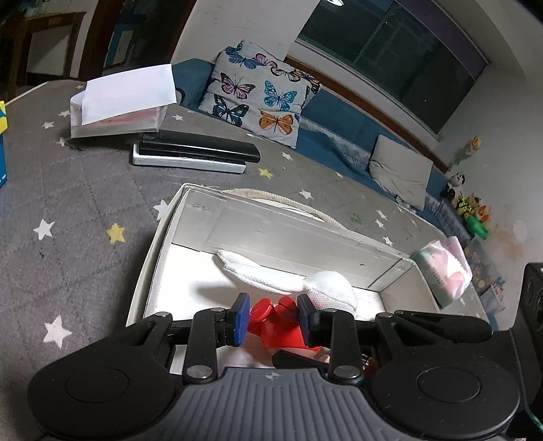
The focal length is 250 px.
From the viewpoint of this photo, the grey star-printed cloth @ (68, 203) is 188mm away.
In camera coordinates, the red toy @ (283, 326) has a depth of 160mm.
In the real scene, the grey star-printed cloth @ (68, 203) and the point at (255, 243) are separated by 196mm, point to point.
The white container @ (272, 230) and the point at (217, 84) differ in depth, and the closer of them is the white container @ (272, 230).
Between the point at (255, 243) and the point at (101, 366), the one more in the foreground is the point at (101, 366).
